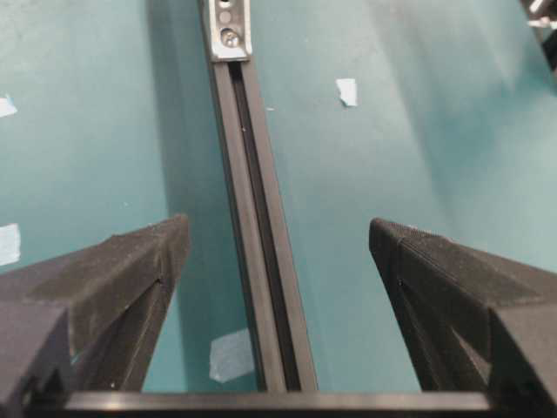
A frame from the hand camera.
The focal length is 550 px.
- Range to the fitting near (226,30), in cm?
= 26
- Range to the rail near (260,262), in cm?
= 22
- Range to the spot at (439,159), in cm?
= 30
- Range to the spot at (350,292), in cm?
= 26
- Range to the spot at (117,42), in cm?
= 30
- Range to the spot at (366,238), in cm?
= 27
